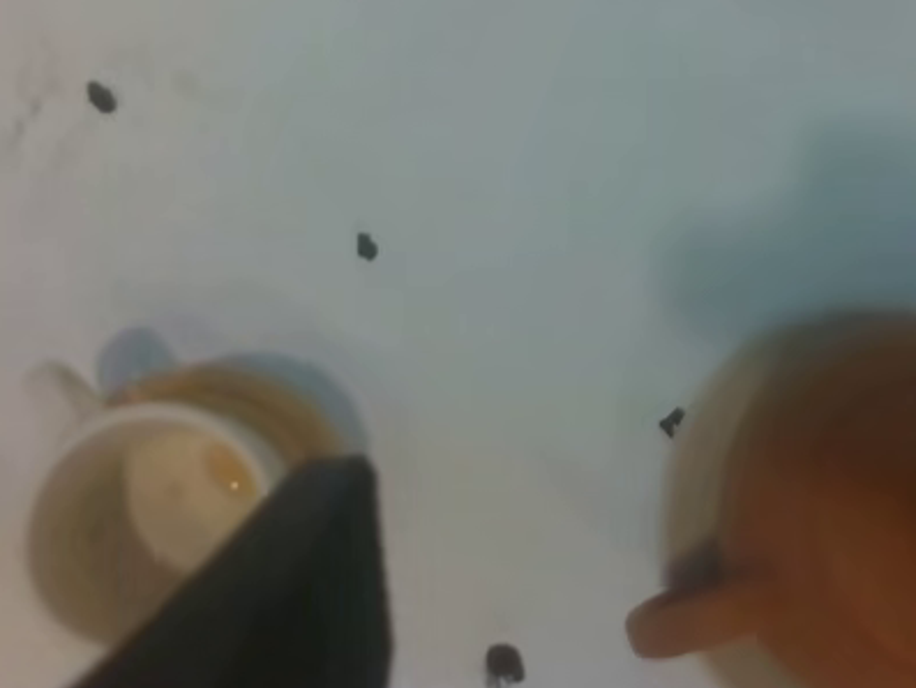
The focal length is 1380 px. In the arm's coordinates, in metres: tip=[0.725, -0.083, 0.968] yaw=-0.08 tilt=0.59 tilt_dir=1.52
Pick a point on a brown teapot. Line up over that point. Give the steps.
Brown teapot: at (841, 511)
Where the gripper would land: (629, 456)
Gap right in the picture ≈ 0.048 m
Gap up in the picture ≈ -0.012 m
Picture right, in the arm's axes = (cos(yaw), sin(yaw)) = (cos(-0.08), sin(-0.08)) = (0.997, -0.080)
Picture up, in the arm's axes = (-sin(yaw), cos(yaw)) = (0.080, 0.997)
Move = gap right × picture right + gap up × picture up = 0.048 × (0.997, -0.080) + (-0.012) × (0.080, 0.997) = (0.047, -0.016) m
New position = tip + move = (0.725, -0.083) + (0.047, -0.016) = (0.772, -0.099) m
Length of the move = √(0.047² + (-0.016)²) = 0.050 m
Already lined up (within 0.02 m)? 0.050 ≥ 0.02, so no
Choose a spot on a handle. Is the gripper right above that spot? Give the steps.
Handle: at (65, 400)
Where the gripper would land: (629, 456)
Gap right in the picture ≈ -0.139 m
Gap up in the picture ≈ 0.014 m
Picture right, in the arm's axes = (cos(yaw), sin(yaw)) = (cos(-0.08), sin(-0.08)) = (0.997, -0.080)
Picture up, in the arm's axes = (-sin(yaw), cos(yaw)) = (0.080, 0.997)
Move = gap right × picture right + gap up × picture up = -0.139 × (0.997, -0.080) + 0.014 × (0.080, 0.997) = (-0.137, 0.025) m
New position = tip + move = (0.725, -0.083) + (-0.137, 0.025) = (0.588, -0.058) m
Length of the move = √((-0.137)² + 0.025²) = 0.139 m
Lined up (within 0.02 m)? 0.139 ≥ 0.02, so no
